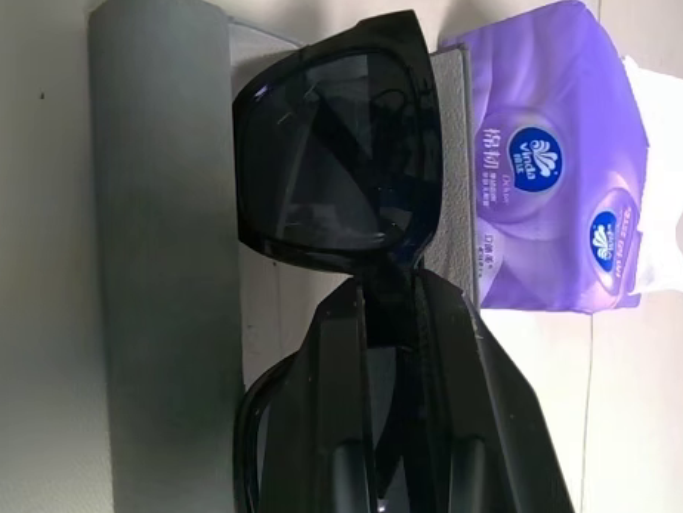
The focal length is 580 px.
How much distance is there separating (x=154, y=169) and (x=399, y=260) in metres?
0.058

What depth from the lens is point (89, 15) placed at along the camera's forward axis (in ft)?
0.439

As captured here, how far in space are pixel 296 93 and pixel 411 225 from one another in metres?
0.042

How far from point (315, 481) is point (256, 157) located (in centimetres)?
8.0

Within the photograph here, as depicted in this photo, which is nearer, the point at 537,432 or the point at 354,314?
the point at 537,432

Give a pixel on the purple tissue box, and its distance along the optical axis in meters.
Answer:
[549, 161], 0.230 meters

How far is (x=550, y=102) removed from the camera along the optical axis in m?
0.229

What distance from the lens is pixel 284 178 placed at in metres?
0.134

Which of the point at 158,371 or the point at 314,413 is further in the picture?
the point at 158,371

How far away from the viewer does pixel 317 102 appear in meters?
0.135

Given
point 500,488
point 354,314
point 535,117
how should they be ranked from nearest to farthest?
1. point 500,488
2. point 354,314
3. point 535,117

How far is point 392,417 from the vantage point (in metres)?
0.117

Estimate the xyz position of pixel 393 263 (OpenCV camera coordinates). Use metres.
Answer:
(0.011, 0.002, 0.124)

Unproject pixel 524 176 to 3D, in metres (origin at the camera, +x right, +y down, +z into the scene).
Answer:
(0.074, -0.032, 0.235)

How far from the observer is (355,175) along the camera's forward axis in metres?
0.129

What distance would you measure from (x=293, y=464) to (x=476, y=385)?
32mm

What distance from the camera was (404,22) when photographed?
133 millimetres

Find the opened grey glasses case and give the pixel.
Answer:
[173, 297]

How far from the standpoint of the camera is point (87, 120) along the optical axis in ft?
0.440
